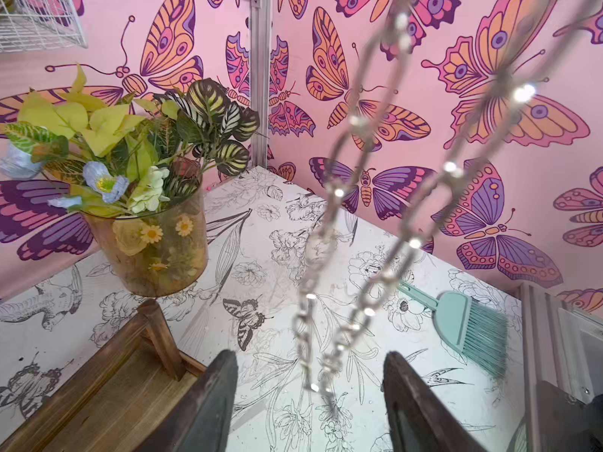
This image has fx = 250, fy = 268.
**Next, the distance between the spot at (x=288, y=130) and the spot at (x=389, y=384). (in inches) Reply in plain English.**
Straight-line distance, the spot at (x=288, y=130) to the spot at (x=389, y=384): 27.2 in.

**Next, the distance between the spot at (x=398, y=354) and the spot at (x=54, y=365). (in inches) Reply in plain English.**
Straight-line distance, the spot at (x=398, y=354) to the spot at (x=54, y=365): 18.0 in.

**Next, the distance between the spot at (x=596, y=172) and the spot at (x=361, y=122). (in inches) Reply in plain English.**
Straight-line distance, the spot at (x=596, y=172) to the spot at (x=361, y=122): 16.1 in.

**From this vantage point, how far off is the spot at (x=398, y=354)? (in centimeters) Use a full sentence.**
The spot at (x=398, y=354) lies at roughly 9.2 cm from the camera.

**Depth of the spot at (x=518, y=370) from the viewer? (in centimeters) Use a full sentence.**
Seen from the camera, the spot at (x=518, y=370) lies at a depth of 39.4 cm.

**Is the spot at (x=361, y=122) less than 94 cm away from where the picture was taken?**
yep

